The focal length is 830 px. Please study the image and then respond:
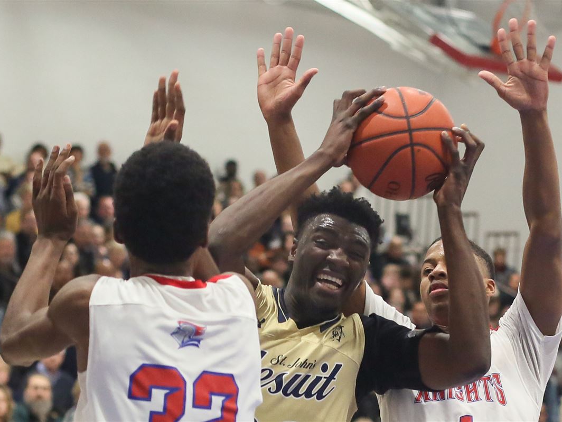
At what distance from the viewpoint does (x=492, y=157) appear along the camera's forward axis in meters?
16.2

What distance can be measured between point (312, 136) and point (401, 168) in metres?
12.5

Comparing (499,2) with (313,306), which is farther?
(499,2)

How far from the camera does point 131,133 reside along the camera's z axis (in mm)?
13890

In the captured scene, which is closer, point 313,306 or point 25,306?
point 25,306

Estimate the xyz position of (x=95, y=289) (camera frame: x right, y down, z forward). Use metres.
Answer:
(-0.50, 0.21, 2.25)

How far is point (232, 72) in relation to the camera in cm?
1495

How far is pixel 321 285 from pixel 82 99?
11.2 meters

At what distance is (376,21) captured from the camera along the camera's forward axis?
12449 millimetres

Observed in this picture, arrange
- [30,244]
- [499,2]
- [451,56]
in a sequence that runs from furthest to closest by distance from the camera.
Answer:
1. [499,2]
2. [451,56]
3. [30,244]

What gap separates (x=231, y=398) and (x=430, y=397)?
1.25 metres

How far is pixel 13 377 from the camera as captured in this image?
25.4 feet

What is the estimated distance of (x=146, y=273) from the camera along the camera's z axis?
2.38 meters

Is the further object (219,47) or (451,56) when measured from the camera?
(219,47)

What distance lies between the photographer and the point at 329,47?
1602 cm

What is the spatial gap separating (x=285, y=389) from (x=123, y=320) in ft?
3.21

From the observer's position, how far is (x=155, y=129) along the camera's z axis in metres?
3.03

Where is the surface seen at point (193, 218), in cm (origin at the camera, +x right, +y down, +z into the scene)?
(-25, 2, 233)

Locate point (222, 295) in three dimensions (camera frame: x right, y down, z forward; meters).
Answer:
(-0.17, 0.24, 2.38)

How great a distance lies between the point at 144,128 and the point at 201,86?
132cm

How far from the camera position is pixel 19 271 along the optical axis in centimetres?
885

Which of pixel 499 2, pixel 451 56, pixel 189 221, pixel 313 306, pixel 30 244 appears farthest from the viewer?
pixel 499 2

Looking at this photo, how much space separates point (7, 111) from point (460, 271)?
11253 millimetres
